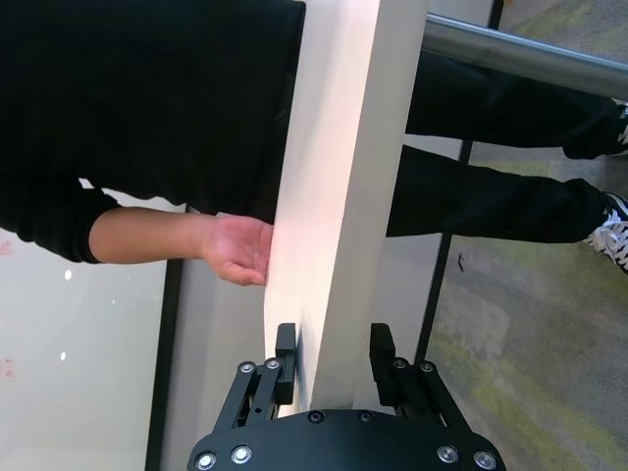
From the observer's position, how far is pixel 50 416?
1.37 meters

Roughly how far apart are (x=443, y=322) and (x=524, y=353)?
0.44 meters

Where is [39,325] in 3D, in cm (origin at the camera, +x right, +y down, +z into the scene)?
(-92.5, 29.4, 130.8)

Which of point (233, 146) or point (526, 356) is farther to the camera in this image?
point (526, 356)

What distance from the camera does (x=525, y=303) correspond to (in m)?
1.10

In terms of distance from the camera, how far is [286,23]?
0.54m

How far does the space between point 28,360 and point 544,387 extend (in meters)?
1.62

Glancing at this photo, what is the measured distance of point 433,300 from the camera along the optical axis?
1571 millimetres

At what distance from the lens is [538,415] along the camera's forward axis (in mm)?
1005

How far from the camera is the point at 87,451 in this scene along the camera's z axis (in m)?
1.43

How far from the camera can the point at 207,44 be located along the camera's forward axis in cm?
51.0

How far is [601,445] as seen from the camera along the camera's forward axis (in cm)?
83.4

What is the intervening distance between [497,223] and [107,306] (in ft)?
4.13

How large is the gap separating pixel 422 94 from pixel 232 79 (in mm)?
346

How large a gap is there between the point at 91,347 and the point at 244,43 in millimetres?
1259

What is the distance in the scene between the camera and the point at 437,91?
686 millimetres

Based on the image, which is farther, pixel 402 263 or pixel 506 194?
pixel 402 263

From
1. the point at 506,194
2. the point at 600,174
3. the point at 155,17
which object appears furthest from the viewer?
the point at 600,174

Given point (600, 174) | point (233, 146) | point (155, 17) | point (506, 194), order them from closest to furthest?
point (155, 17), point (233, 146), point (506, 194), point (600, 174)

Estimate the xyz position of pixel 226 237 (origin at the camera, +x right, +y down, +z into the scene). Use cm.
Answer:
(-11.0, -0.2, 50.7)

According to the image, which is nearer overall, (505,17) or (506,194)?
(506,194)

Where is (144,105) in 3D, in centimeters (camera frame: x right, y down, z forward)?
(-22.2, -18.0, 51.4)

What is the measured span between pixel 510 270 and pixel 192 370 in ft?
3.82
